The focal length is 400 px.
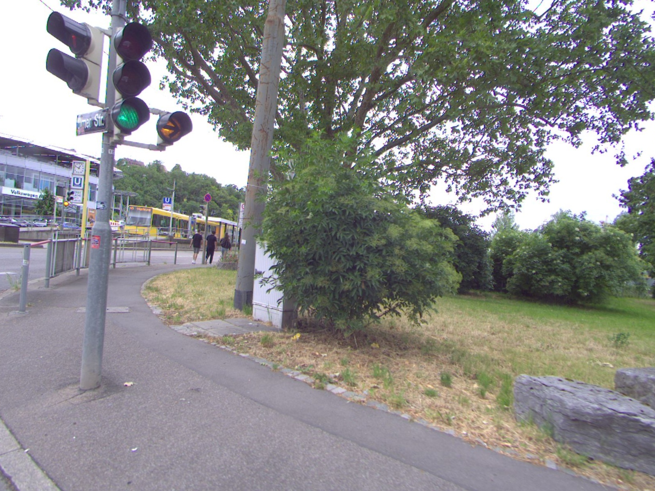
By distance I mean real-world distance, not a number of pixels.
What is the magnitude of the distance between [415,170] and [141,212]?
35254 mm

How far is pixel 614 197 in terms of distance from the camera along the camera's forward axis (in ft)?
80.1

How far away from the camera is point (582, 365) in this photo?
617cm

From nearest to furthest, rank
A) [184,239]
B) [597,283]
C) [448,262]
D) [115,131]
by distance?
[115,131], [448,262], [597,283], [184,239]

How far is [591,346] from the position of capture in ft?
26.2

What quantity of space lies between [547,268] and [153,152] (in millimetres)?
18392

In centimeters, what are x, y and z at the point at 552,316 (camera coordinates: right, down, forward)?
(705, 214, 1271)

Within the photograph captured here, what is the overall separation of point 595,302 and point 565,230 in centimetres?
332

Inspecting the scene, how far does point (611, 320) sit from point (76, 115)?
51.0 feet

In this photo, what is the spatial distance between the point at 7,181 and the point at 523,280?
70909 millimetres

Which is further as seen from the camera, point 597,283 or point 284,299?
point 597,283

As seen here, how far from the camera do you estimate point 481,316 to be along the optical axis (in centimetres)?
1054

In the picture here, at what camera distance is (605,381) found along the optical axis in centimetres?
546

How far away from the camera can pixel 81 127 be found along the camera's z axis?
358 centimetres

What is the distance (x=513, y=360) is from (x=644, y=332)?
24.5ft

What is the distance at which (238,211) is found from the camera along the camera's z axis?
27.8 m

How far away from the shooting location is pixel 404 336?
6.81m

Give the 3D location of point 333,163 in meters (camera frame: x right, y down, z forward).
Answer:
(0.09, -1.13, 5.86)

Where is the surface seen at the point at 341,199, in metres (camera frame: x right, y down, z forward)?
(0.17, -0.53, 4.94)

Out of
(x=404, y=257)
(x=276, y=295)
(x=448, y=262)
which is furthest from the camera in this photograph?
(x=276, y=295)

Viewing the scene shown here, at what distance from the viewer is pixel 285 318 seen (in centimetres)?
606

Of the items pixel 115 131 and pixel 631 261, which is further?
pixel 631 261

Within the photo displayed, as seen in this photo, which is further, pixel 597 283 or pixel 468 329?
pixel 597 283
